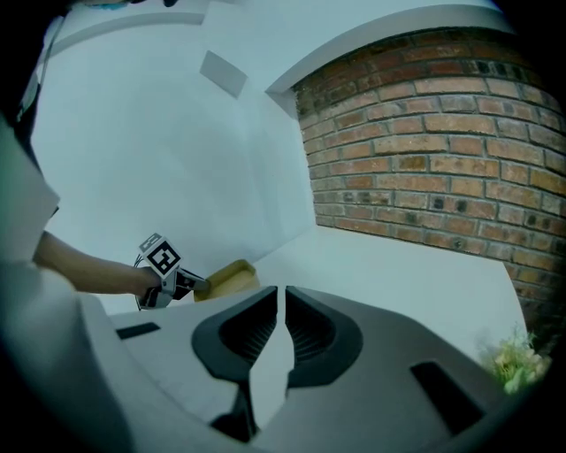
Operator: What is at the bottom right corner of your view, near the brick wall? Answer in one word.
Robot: Flowers
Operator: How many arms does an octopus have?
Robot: Eight arms
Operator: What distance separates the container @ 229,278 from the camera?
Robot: The container @ 229,278 sits about 36.6 centimetres away.
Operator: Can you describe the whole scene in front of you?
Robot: The wide-angle view has a grey gripper mount with dark parts in the foreground and a white surface beyond it. On the left, an arm reaches in with a device carrying a black-and-white square marker, next to a yellowish container. Pale walls fill the upper left, while a brick wall and some small flowers are on the right.
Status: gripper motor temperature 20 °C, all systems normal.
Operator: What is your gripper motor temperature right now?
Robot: 20 °C
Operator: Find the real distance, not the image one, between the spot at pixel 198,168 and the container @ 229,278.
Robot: 42.4 centimetres
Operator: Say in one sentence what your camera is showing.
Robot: A person's arm with a marker-tagged gripper is holding a yellowish container beside a white surface, with pale walls and brickwork behind.
